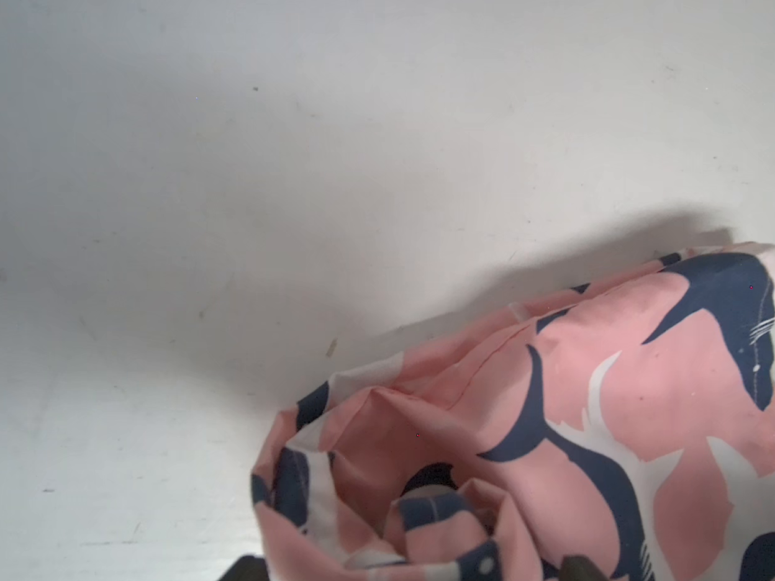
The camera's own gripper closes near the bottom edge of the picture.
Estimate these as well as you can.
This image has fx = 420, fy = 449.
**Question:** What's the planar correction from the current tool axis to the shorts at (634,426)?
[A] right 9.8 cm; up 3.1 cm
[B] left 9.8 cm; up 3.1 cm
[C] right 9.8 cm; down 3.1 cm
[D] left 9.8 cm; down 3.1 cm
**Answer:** [C]

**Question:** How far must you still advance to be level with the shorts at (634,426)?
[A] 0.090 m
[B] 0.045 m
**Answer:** [A]

